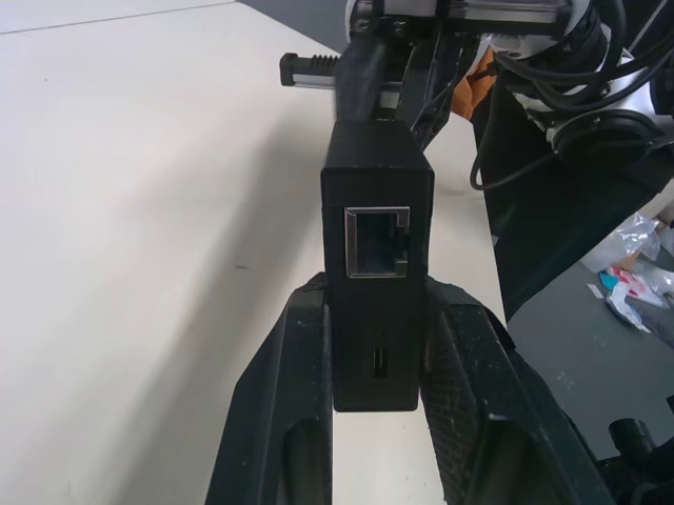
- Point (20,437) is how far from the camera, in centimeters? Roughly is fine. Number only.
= 14
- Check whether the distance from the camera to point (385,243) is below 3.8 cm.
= Nope.
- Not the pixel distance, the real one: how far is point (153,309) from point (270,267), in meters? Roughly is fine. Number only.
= 0.07
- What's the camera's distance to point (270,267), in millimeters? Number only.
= 242
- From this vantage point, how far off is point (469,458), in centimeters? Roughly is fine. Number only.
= 6
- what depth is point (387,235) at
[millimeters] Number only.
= 79
